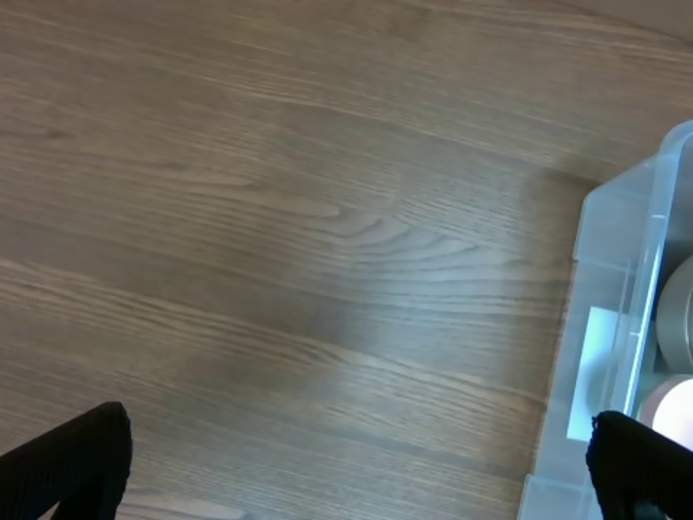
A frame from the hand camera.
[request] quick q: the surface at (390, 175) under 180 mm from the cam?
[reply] no
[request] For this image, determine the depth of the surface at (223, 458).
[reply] The surface at (223, 458) is at a depth of 420 mm.
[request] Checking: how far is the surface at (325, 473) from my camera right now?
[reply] The camera is separated from the surface at (325, 473) by 421 mm.
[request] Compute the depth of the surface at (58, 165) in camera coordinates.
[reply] The camera depth at the surface at (58, 165) is 433 mm.
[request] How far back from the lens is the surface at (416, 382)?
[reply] Looking through the camera, the surface at (416, 382) is about 428 mm away.
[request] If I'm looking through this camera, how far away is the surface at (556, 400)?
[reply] The camera depth at the surface at (556, 400) is 427 mm.
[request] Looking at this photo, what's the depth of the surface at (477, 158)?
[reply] The camera is separated from the surface at (477, 158) by 441 mm.
